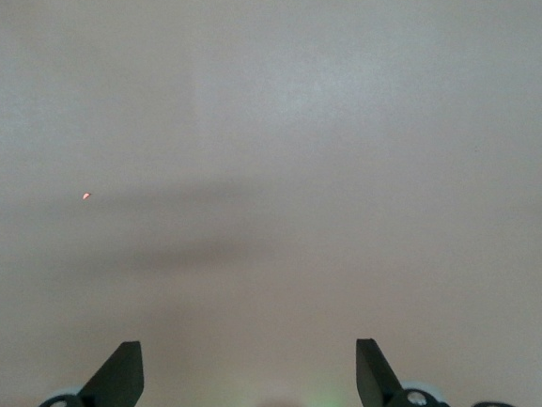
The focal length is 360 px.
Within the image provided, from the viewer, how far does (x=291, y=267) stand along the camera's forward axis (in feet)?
2.17

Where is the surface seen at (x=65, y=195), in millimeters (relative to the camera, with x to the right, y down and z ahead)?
(-355, -13, 627)

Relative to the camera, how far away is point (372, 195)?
63.7 cm

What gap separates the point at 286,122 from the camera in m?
0.61

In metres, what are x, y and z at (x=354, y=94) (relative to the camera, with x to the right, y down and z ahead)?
(0.138, -0.179, 0.601)

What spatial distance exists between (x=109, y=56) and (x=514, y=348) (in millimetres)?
914

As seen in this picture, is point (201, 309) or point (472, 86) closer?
point (472, 86)

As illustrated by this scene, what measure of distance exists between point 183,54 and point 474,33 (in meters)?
0.47

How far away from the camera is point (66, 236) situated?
2.104 ft

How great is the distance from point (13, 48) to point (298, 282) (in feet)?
1.99

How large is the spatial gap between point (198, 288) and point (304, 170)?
288 mm

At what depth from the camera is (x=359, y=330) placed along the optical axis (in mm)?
690

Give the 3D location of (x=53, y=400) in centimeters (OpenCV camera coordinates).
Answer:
(-6.3, 5.7, 10.4)

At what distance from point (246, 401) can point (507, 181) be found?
646 millimetres

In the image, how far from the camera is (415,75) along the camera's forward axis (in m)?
0.60

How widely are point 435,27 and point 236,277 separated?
0.54 metres

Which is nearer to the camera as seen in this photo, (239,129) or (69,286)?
(239,129)

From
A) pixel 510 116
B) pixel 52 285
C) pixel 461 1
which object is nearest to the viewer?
pixel 461 1

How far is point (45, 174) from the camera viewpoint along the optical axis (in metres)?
0.62

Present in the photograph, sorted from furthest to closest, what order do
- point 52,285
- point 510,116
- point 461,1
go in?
point 52,285 > point 510,116 > point 461,1

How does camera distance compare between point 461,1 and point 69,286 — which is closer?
point 461,1

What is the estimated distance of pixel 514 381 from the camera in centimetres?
72.0

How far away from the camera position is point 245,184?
0.63m
